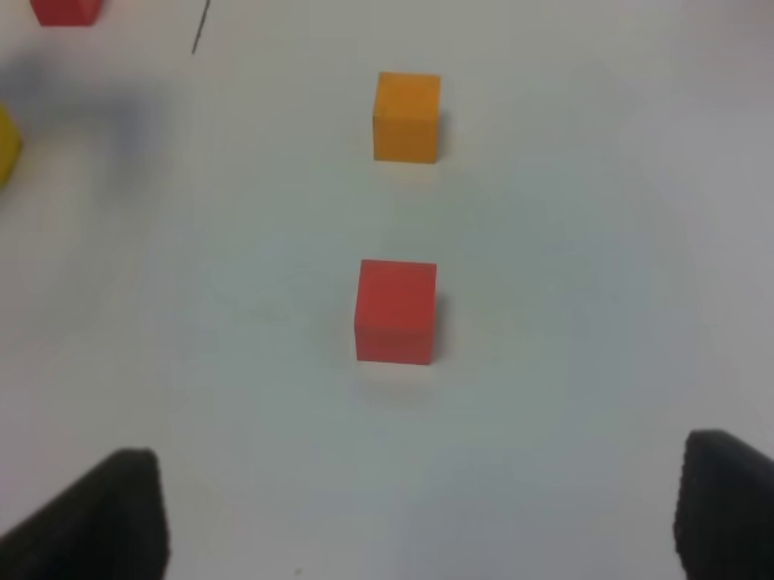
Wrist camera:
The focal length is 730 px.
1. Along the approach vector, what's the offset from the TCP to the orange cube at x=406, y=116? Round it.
36 cm.
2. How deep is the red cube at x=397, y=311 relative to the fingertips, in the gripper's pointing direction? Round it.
24 cm.
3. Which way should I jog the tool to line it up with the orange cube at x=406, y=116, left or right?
Right.
